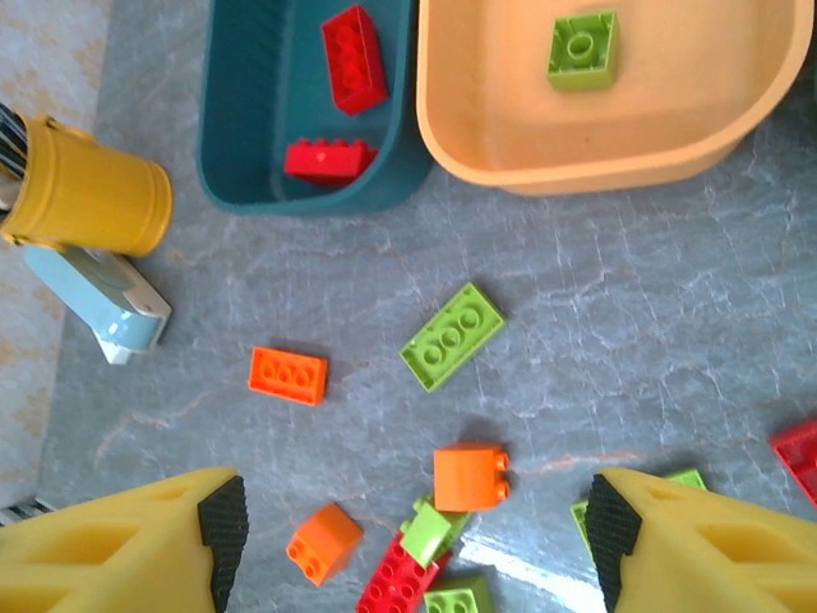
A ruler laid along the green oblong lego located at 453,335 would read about 0.07 m.
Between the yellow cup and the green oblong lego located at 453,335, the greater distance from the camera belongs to the yellow cup.
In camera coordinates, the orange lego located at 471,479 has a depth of 0.27 m.
